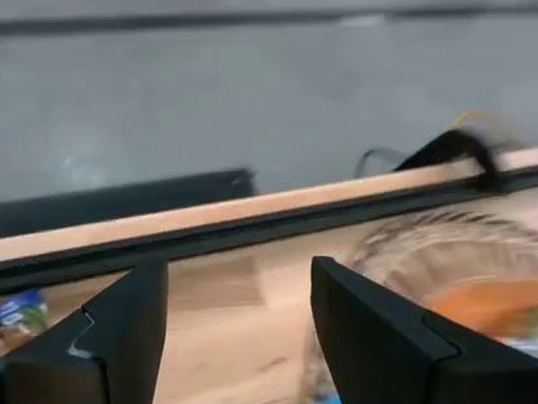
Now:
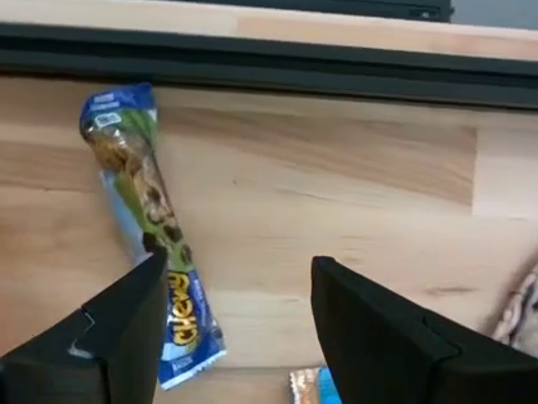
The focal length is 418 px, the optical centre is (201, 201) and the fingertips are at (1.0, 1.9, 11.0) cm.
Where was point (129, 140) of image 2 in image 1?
[31, 328]
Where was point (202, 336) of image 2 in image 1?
out of view
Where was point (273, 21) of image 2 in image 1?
[115, 227]
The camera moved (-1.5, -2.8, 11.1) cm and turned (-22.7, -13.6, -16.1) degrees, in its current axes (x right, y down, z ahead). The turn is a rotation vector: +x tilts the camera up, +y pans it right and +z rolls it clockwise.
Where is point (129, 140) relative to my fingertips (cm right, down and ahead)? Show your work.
In image 1: (31, 328)
Lens distortion: small
Corrected for the turn = (31, 328) rotated by (22.7, 13.6, 16.1) degrees = (137, 123)
Disparity in y = 123 - 140 = -17 px
Pixels from centre = 123 - 201 = -78 px
Depth = (focal length * move down - pixels from centre * move ahead) / disparity = (418 * (-2.8) - (-78) * 11.1) / (-17) = (-1170.4 - (-865.8)) / (-17) = -304.6 / (-17) = 17.9 cm
Right of the camera = (x - centre x) * depth / focal length = (129 - 201) * 17.9 / 418 = -3.1 cm
Down from the camera = (y - centre y) * depth / focal length = (140 - 201) * 17.9 / 418 = -2.6 cm
From the fingertips = (right, down, depth) - fingertips = (-3.1, -2.6, 17.9) - (1.0, 1.9, 11.0) = (-4.1, -4.5, 6.9) cm
Between the fingers? no
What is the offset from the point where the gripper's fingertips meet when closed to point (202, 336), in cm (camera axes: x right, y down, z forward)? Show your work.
In image 1: out of view, so can't triangulate
Estimated depth ≈ 18.1 cm
Right of the camera = (x - centre x) * depth / focal length = (202 - 201) * 18.1 / 418 = 0.0 cm
Down from the camera = (y - centre y) * depth / focal length = (336 - 201) * 18.1 / 418 = 5.8 cm
From the fingertips = (right, down, depth) - fingertips = (0.0, 5.8, 18.1) - (1.0, 1.9, 11.0) = (-1.0, 3.9, 7.1) cm
Between the fingers? no
